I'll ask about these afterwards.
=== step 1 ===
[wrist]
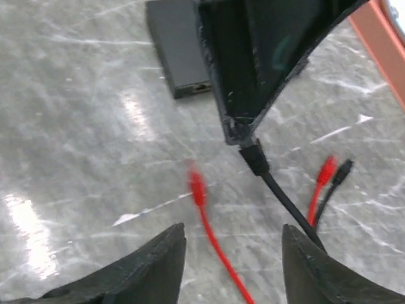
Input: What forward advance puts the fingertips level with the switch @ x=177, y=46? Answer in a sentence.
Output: For the fingertips to be even with the switch @ x=177, y=46, the arm must advance 24.8 centimeters.
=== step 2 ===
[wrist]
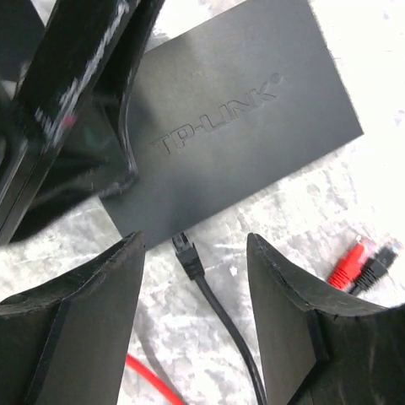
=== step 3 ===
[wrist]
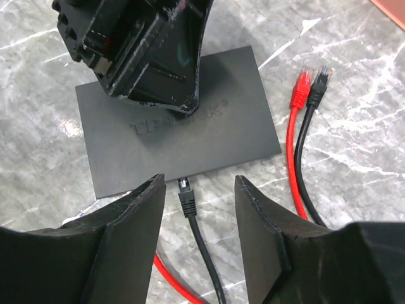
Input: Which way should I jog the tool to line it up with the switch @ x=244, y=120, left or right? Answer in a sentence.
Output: In the photo, the switch @ x=244, y=120 is found to the right of the gripper.
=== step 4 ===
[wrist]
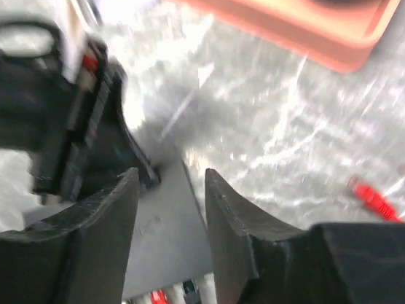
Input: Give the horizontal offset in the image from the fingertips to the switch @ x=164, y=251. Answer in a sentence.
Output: The sideways correction needed to align the end effector with the switch @ x=164, y=251 is 0.9 centimeters to the left.
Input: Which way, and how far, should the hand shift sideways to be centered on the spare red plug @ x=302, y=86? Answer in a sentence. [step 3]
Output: The sideways correction needed to align the end effector with the spare red plug @ x=302, y=86 is 9.3 centimeters to the right.
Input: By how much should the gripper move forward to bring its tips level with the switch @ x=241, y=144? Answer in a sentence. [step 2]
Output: Counting only the direction the gripper points, the switch @ x=241, y=144 is ahead of the jaw tips by 6.8 centimeters.
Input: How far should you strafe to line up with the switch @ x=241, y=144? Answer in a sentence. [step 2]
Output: With respect to the gripper tips, the lateral displacement of the switch @ x=241, y=144 is 2.6 centimeters to the right.
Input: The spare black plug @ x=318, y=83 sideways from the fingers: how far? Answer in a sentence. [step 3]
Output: The lateral offset of the spare black plug @ x=318, y=83 from the gripper fingertips is 10.9 centimeters to the right.
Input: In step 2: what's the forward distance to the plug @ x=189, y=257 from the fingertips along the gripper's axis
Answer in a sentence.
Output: Measured along the approach axis, the fingertips are short of the plug @ x=189, y=257 by 2.6 centimeters.
